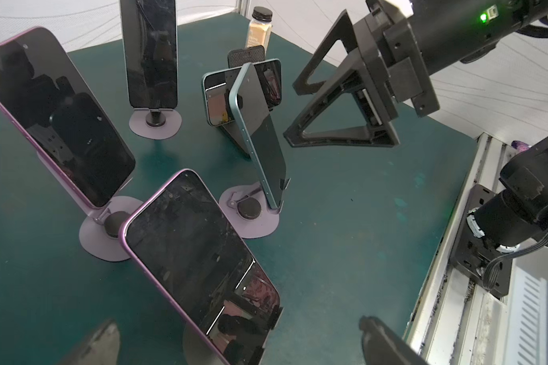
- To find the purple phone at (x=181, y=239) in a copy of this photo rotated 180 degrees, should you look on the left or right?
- right
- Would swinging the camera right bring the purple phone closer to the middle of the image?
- no
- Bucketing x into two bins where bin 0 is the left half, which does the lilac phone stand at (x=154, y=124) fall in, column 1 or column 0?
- column 0
